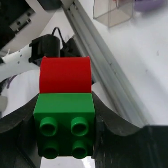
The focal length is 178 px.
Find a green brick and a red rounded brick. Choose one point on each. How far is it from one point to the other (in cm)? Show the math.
Green brick: at (64, 129), depth ≈ 9.2 cm
Red rounded brick: at (64, 75), depth ≈ 10.7 cm
Difference across the image ≈ 2.8 cm
Depth difference = 10.7 − 9.2 = 1.5 cm
Total distance = √(difference across the image² + depth difference²) = √(2.8² + 1.5²) = 3.2 cm
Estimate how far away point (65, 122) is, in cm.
9.1
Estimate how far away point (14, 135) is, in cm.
6.8
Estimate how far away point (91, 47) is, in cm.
52.6
